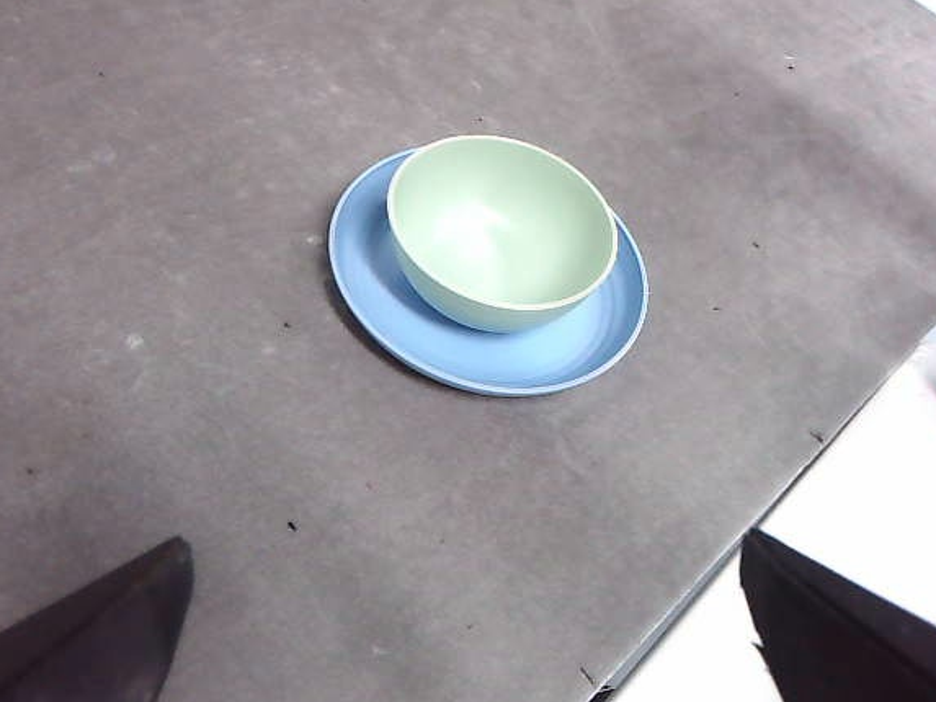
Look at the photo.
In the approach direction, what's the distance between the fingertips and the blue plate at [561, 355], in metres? 0.316 metres forward.
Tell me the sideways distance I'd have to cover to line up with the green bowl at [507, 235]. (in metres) It comes to 0.023 metres to the right.
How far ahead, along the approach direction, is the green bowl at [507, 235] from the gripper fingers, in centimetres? 38.1 centimetres along the approach axis.
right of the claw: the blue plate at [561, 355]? yes
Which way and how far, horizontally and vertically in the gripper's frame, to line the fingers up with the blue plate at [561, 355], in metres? Go 0.054 metres to the right and 0.073 metres down.
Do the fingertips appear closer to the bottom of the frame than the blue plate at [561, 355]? Yes.
